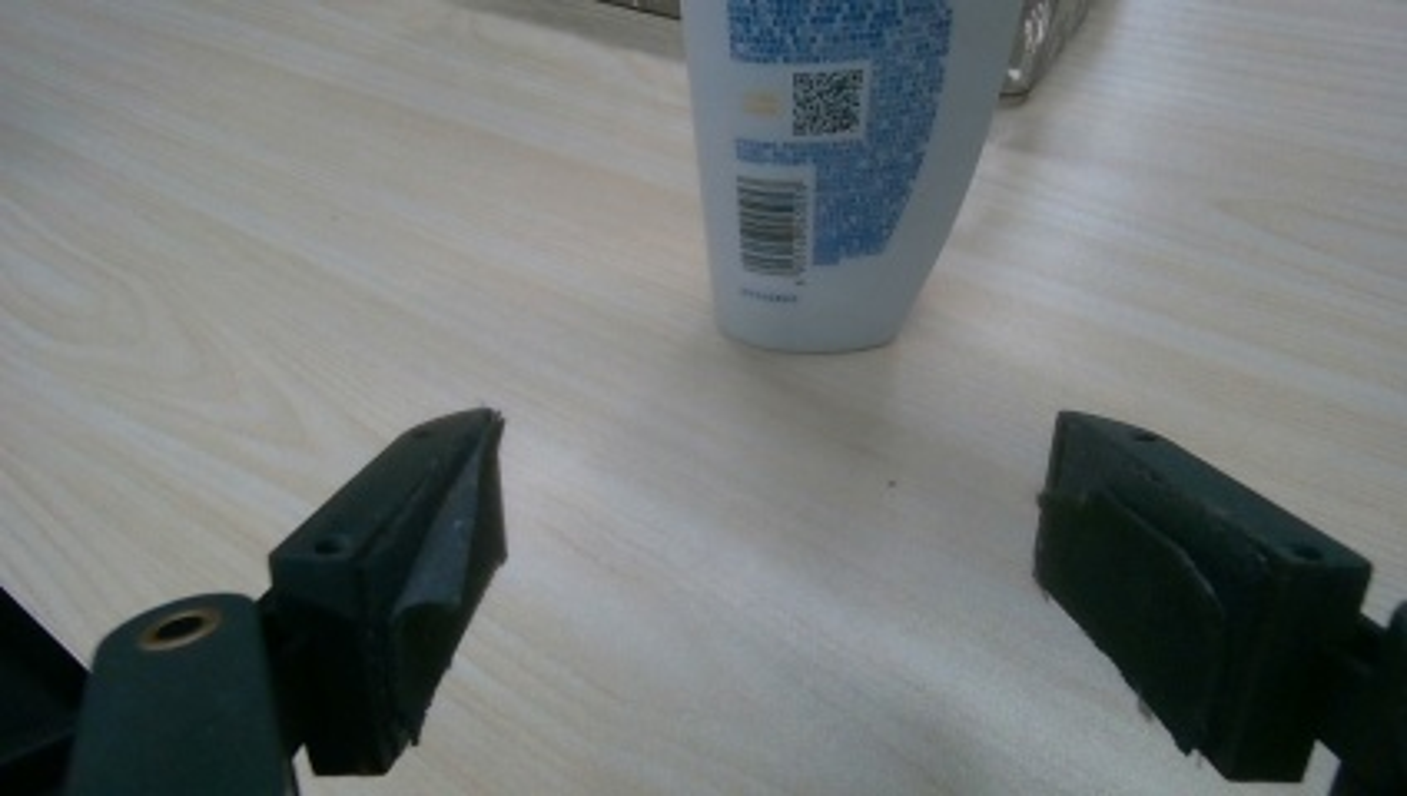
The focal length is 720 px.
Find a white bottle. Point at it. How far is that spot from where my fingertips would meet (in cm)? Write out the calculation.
Where the fingertips would meet: pixel (759, 439), depth ≈ 11.2 cm
White bottle: pixel (841, 87), depth ≈ 12.7 cm
Forward = object depth - fingertip depth = 12.7 - 11.2 = 1.5 cm
Right of the fingertips ≈ 1.6 cm
Down from the fingertips ≈ -6.1 cm
Total distance = √(forward² + right² + down²) = √(1.5² + 1.6² + (-6.1)²) = 6.5 cm
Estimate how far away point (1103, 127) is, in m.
0.23
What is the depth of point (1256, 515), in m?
0.07
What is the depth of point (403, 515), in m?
0.07
